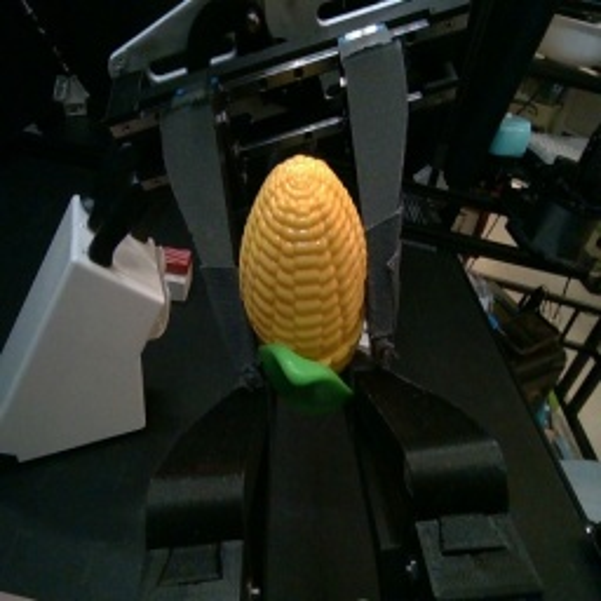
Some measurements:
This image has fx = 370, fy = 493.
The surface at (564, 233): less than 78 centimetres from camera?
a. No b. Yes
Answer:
b
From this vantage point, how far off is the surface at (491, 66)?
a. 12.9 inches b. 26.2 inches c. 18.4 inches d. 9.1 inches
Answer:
b
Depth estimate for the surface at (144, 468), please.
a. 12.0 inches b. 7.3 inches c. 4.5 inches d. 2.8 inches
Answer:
a
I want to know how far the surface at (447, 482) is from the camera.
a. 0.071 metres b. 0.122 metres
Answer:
a
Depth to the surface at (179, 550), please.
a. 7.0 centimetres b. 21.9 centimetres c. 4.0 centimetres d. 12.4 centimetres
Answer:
a
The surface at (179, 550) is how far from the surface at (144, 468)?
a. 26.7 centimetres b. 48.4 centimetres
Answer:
a
